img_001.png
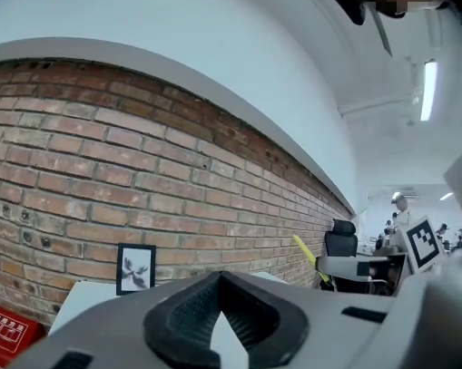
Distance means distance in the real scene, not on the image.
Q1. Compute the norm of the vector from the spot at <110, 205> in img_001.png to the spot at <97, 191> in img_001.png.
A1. 5.4 centimeters

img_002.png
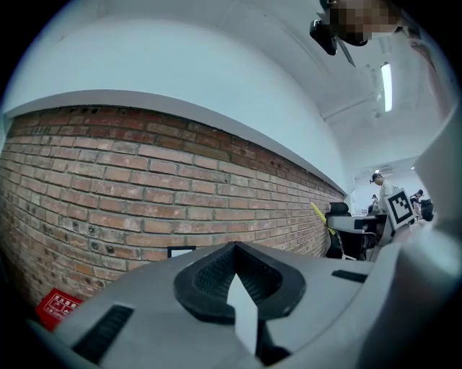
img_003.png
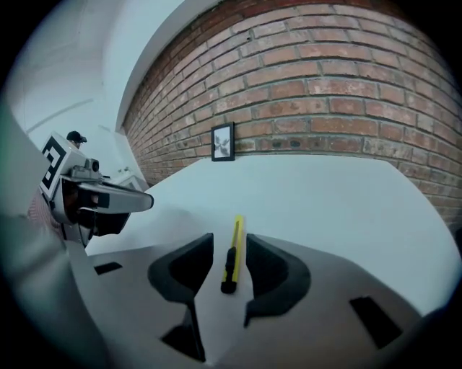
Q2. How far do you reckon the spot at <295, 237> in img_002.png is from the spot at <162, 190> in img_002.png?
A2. 94.6 centimeters

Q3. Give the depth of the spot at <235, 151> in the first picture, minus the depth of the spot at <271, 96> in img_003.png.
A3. 31.2 centimeters

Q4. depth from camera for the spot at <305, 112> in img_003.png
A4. 25.9 centimeters

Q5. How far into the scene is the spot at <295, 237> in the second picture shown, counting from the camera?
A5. 74.9 centimeters

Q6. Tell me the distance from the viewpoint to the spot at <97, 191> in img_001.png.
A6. 28.1 centimeters

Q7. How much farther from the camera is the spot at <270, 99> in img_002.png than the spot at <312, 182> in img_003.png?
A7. 41.9 centimeters

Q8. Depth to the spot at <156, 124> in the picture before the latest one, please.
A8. 39.2 centimeters

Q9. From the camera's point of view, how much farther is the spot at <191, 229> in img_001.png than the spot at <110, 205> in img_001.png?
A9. 14.0 centimeters

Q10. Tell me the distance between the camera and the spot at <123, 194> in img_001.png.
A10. 32.7 centimeters

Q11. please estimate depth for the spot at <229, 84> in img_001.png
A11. 42.0 centimeters

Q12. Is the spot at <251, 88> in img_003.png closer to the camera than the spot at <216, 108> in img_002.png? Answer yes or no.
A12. Yes

